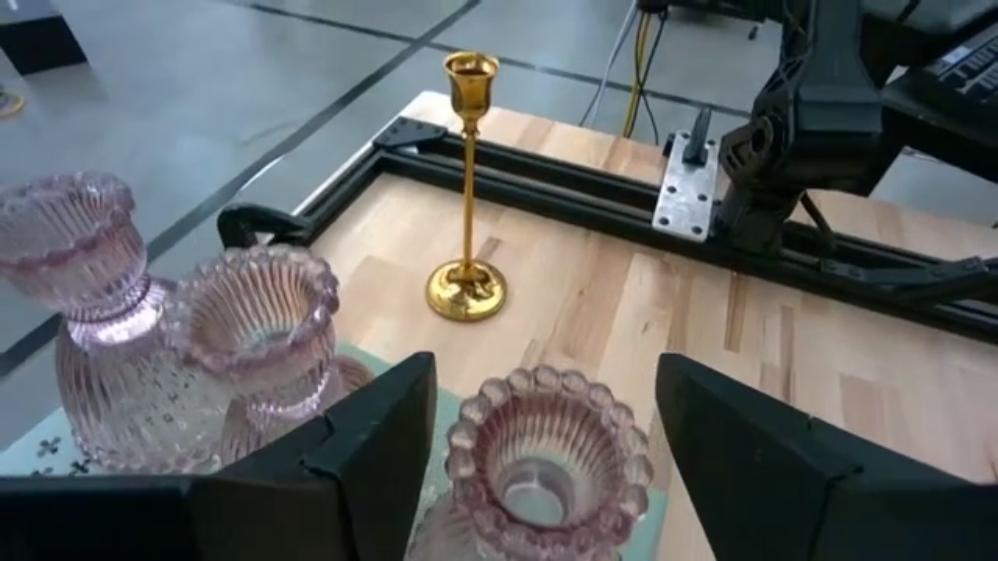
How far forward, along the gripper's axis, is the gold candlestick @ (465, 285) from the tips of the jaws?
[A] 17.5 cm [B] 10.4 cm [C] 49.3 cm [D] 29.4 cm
D

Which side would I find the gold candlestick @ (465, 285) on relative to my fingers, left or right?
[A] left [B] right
A

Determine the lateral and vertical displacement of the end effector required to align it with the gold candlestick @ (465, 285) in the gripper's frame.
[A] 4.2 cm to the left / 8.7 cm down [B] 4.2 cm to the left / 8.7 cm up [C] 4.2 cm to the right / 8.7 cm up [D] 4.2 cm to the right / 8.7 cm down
A

